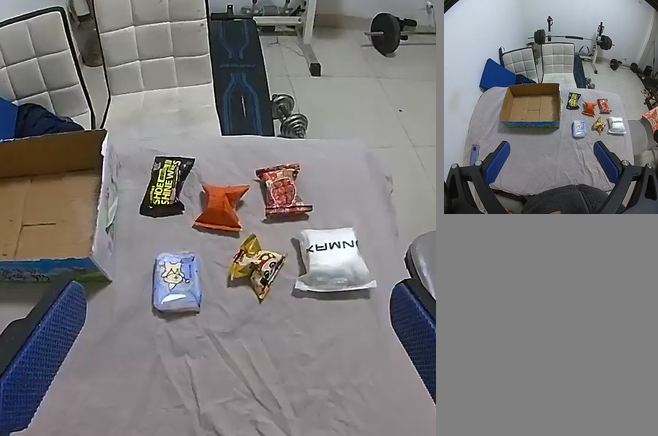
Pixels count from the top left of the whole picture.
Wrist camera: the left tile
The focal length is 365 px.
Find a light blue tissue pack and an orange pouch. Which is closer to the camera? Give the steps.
Light blue tissue pack: at (176, 282), depth ≈ 55.5 cm
Orange pouch: at (220, 209), depth ≈ 62.2 cm
Depths: 55.5 < 62.2
Closer to the camera: light blue tissue pack
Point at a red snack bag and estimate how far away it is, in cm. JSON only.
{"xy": [282, 191], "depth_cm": 66.4}
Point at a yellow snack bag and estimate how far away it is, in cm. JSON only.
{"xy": [257, 267], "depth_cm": 55.9}
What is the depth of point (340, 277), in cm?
54.8
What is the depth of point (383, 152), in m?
1.74
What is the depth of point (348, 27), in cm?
248.6
